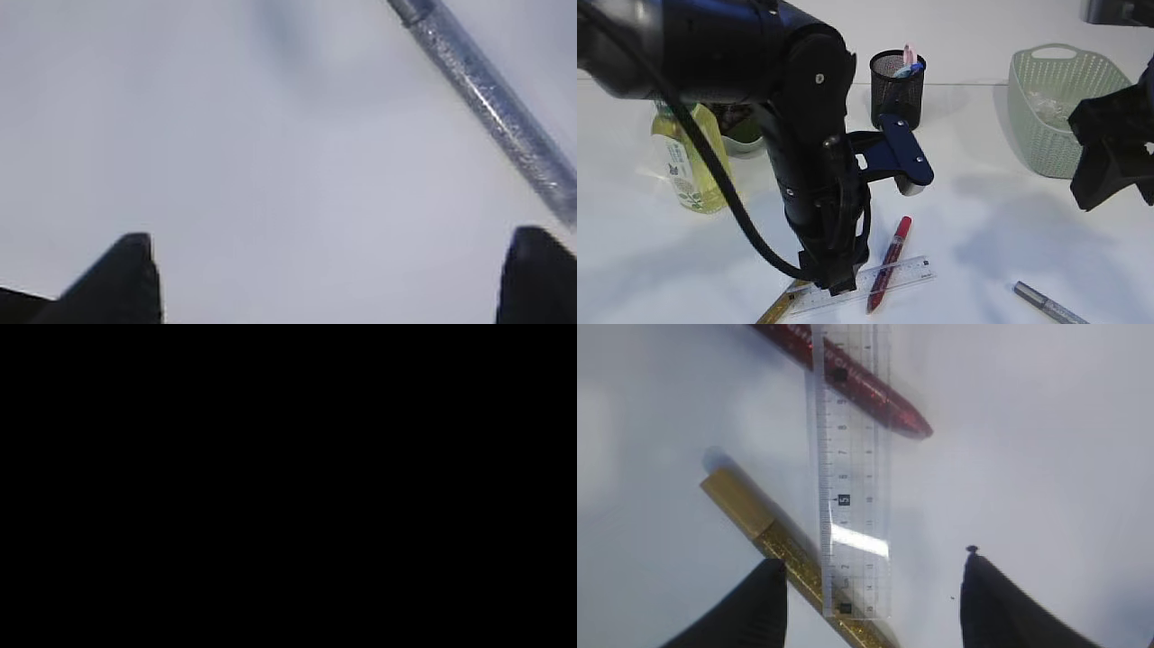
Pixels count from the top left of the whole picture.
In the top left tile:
- is the silver glue pen at (478, 83) on the gripper's right side
A. No
B. Yes
- B
- How much more forward travel do the fingers need to be level with the silver glue pen at (478, 83)?
A. 36 cm
B. 17 cm
- B
